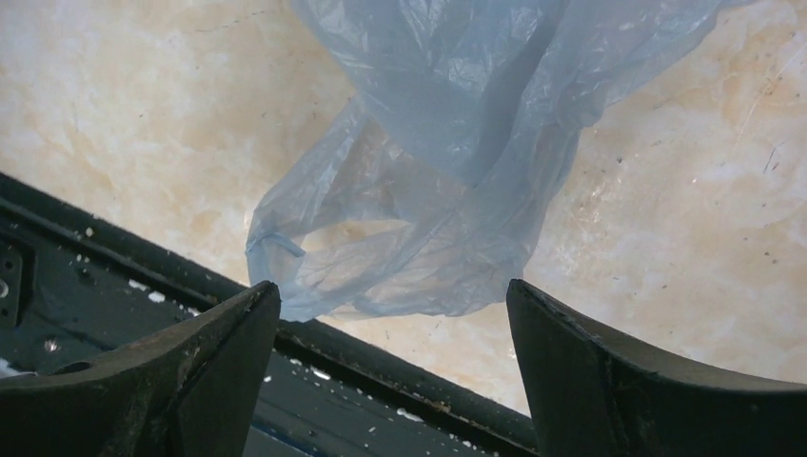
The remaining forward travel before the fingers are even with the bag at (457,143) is 0.095 meters.
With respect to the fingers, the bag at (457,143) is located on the right.
